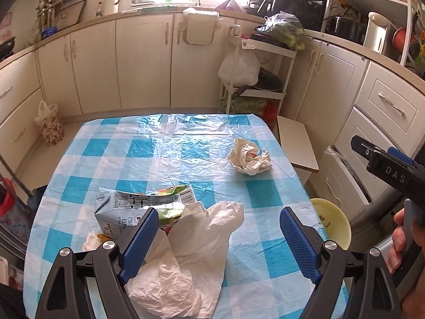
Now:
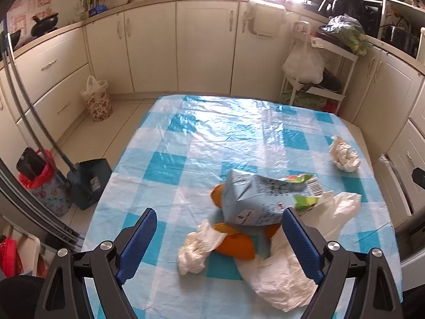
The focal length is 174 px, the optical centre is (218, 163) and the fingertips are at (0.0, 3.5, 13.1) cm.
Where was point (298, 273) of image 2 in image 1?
[167, 283]
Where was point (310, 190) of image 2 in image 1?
[180, 202]
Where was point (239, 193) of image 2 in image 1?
[97, 208]
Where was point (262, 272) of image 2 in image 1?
[135, 278]
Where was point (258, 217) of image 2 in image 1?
[118, 229]
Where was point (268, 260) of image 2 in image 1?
[141, 268]
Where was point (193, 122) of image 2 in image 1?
[103, 145]
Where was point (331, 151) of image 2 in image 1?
[230, 156]
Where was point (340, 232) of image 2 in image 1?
[228, 243]
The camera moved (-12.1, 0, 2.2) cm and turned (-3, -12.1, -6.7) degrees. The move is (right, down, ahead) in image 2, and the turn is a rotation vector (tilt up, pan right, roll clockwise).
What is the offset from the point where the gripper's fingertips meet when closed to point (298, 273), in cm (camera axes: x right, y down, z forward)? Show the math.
Match in image 1: (167, 283)
Lens distortion: too large to triangulate
Depth by eye ≈ 14.3 cm
Right of the camera ≈ 8.6 cm
Down from the camera ≈ 11.7 cm
Offset = (right, down, depth) - fingertips = (8.6, 11.7, 14.3) - (0.0, 3.5, 13.1) = (8.6, 8.2, 1.2) cm
Would the fingertips close on that exact spot? no
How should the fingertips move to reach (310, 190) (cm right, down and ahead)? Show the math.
Match in image 1: (180, 202)
Lens distortion: too large to triangulate
Depth by eye ≈ 19.4 cm
Right of the camera ≈ 11.5 cm
Down from the camera ≈ 3.5 cm
Offset = (right, down, depth) - fingertips = (11.5, 3.5, 19.4) - (0.0, 3.5, 13.1) = (11.5, 0.0, 6.3) cm
Would the fingertips close on that exact spot? no
